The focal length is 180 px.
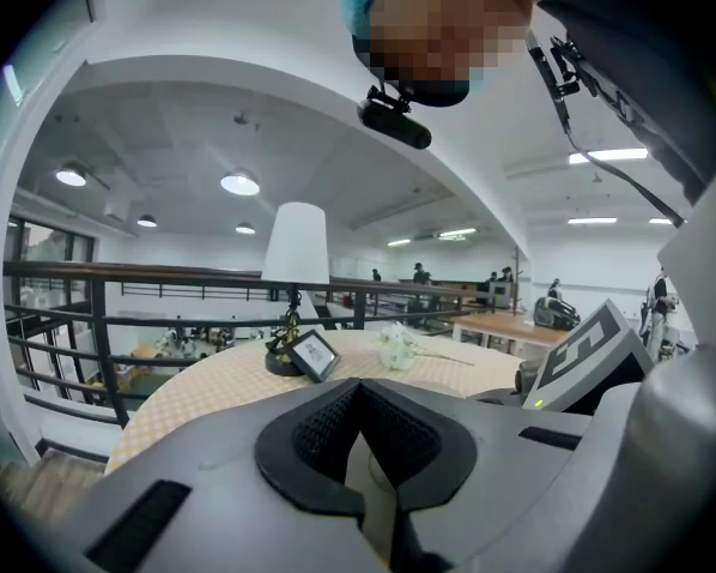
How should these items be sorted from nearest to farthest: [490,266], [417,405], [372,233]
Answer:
[417,405] → [490,266] → [372,233]

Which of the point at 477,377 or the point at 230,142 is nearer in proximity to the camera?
the point at 477,377

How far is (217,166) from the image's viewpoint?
2.479 metres

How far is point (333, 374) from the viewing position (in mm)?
377

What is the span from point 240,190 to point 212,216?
104.92 inches

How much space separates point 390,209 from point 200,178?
4.433m

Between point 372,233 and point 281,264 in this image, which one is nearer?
point 281,264

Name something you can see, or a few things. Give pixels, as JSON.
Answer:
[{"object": "black railing", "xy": [50, 331]}]

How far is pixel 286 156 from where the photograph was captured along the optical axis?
263.2 centimetres

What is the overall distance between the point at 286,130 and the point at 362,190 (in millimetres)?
2072

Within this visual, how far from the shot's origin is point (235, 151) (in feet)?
7.380

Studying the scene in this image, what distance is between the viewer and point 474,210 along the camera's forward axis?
83.79 inches

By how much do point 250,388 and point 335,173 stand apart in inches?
149.76

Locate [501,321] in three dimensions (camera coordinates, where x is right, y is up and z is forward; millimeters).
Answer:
(1180, -287, 1257)

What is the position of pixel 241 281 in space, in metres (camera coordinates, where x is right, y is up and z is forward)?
(-0.482, 0.024, 0.670)

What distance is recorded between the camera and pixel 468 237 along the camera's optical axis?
478.4 centimetres

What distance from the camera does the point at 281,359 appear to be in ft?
1.198

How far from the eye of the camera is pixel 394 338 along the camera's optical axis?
44.9 cm
